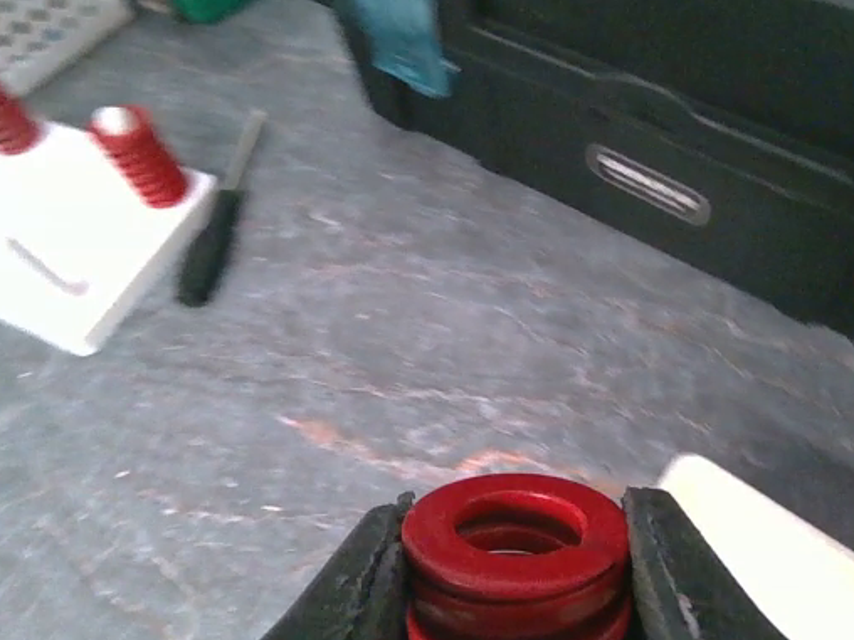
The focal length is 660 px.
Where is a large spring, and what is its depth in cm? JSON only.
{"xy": [520, 556], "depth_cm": 7.9}
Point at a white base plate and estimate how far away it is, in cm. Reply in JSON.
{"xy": [68, 249], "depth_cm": 35.7}
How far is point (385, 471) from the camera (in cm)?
29.6
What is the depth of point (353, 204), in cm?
37.7
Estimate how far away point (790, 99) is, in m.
0.217
